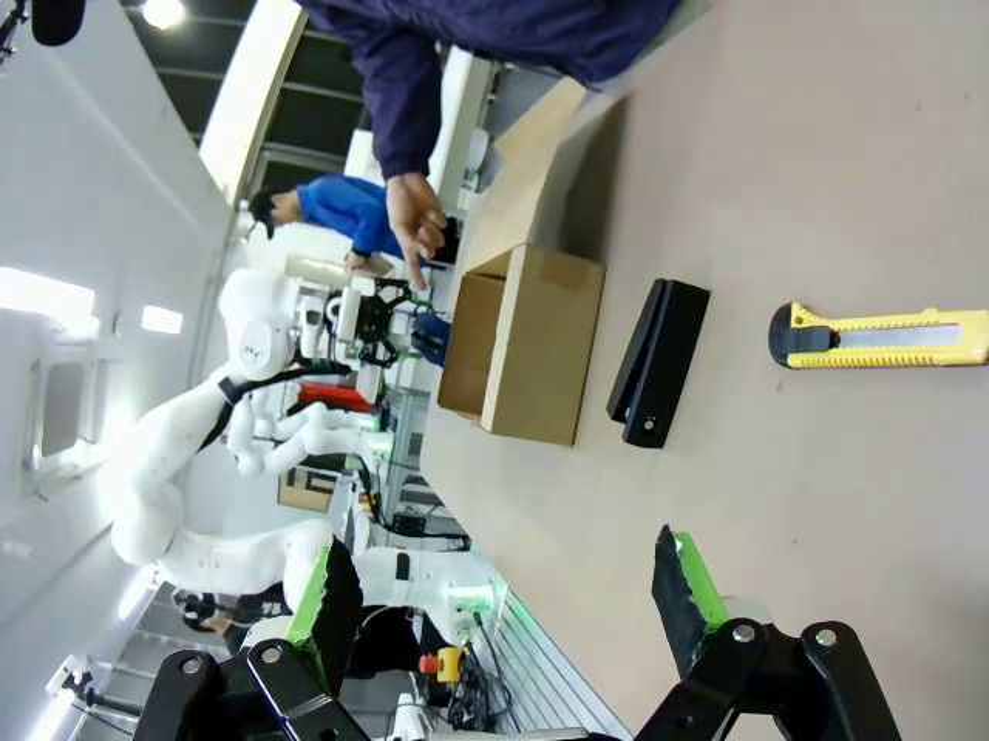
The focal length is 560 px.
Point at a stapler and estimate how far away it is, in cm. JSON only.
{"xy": [663, 378], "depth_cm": 39.0}
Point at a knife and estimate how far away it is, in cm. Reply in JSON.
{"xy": [875, 334], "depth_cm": 23.2}
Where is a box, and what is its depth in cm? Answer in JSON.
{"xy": [541, 346], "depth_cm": 52.3}
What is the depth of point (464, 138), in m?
1.892
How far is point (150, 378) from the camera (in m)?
4.058
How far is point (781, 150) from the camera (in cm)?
31.7
